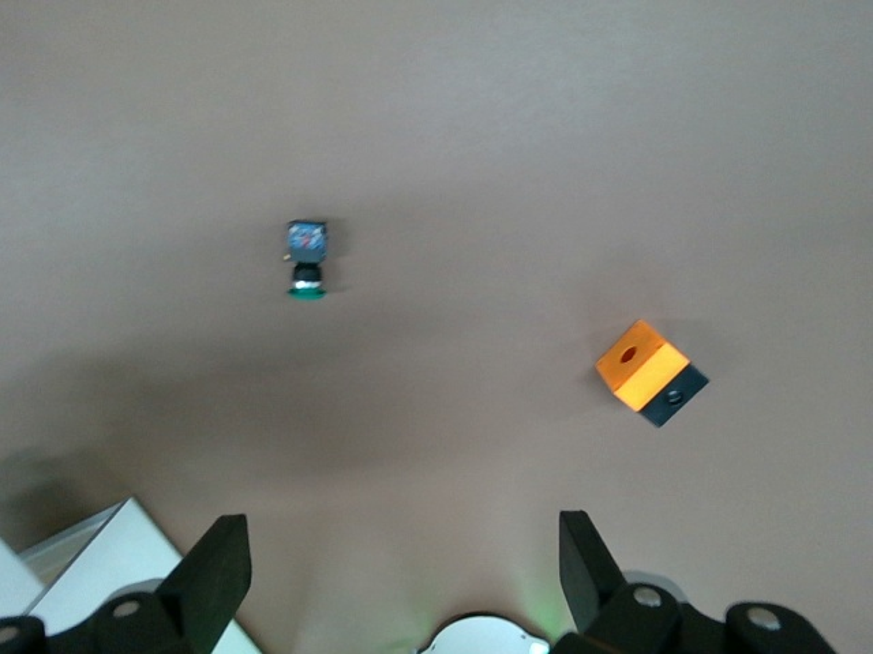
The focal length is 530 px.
1. Which way to the orange block from the tool tip, left or right?
Right.
2. Along the approach direction, how far is the orange block past the fingertips? No need to be exact.
Around 14 in.
